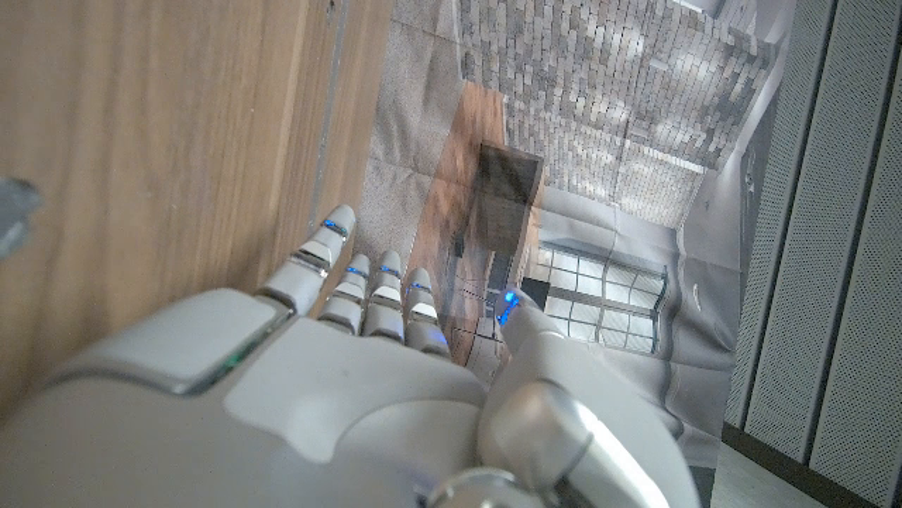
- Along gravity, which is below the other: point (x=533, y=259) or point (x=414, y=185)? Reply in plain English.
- It's point (x=414, y=185).
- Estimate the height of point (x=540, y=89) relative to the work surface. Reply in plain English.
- Its height is 282 mm.
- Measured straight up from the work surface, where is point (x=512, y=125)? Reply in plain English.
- Its height is 239 mm.
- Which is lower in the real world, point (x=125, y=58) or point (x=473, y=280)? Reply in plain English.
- It's point (x=125, y=58).
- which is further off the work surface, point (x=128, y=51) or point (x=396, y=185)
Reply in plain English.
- It's point (x=396, y=185).
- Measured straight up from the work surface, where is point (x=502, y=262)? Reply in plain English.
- Its height is 266 mm.
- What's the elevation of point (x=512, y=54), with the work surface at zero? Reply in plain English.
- It's 217 mm up.
